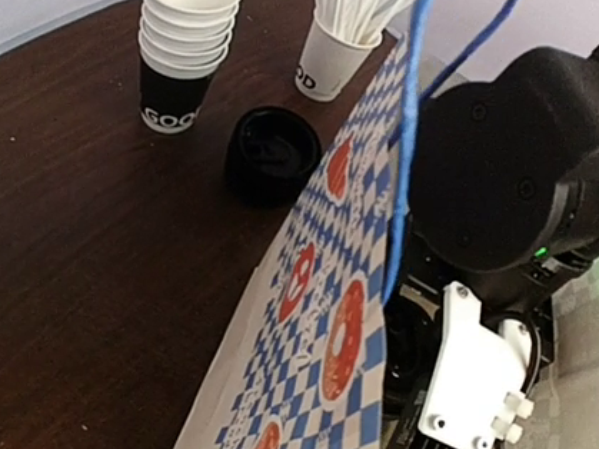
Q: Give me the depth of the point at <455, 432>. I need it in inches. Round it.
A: 7 inches
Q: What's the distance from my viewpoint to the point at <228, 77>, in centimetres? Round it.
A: 59 centimetres
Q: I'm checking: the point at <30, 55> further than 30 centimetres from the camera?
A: yes
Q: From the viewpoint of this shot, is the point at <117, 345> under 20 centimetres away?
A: no
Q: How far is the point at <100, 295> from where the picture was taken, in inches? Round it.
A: 16 inches
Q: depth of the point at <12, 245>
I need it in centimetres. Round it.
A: 39 centimetres
